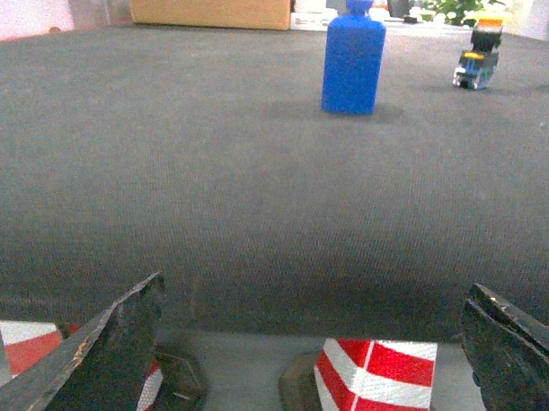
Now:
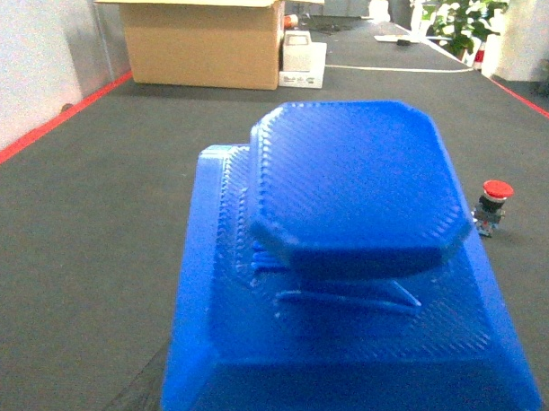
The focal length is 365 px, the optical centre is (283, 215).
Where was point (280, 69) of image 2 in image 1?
[292, 10]
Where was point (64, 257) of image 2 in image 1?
[37, 89]
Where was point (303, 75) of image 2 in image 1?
[316, 17]
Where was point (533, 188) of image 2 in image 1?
out of view
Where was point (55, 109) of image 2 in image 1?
[41, 27]
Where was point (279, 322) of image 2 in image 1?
moved
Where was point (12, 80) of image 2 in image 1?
out of view
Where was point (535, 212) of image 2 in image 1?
out of view
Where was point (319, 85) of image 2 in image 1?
hidden
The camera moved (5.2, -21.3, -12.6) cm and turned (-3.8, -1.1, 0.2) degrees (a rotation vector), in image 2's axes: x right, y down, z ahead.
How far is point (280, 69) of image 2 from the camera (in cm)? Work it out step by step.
Same point in image 1: (292, 10)
Lens distortion: small
With the camera's turn undone = (292, 10) rotated by (3.8, 1.1, -0.2) degrees = (299, -23)
Shift in y = -23 − 69 = -92 px
Pixels from centre = -23 − 215 = -238 px
Depth = (focal length × move down − pixels from centre × move ahead) ÷ shift = (365 × (-21.3) − (-238) × (-12.6)) ÷ (-92) = (-7774.5 − 2998.8) ÷ (-92) = -10773.3 ÷ (-92) = 117.1 cm
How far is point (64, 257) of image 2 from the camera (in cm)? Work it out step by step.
Same point in image 1: (37, 89)
Lens distortion: small
With the camera's turn undone = (37, 89) rotated by (3.8, 1.1, -0.2) degrees = (41, 64)
Shift in y = 64 − 257 = -193 px
Pixels from centre = 64 − 215 = -151 px
Depth = (focal length × move down − pixels from centre × move ahead) ÷ shift = (365 × (-21.3) − (-151) × (-12.6)) ÷ (-193) = (-7774.5 − 1902.6) ÷ (-193) = -9677.1 ÷ (-193) = 50.1 cm
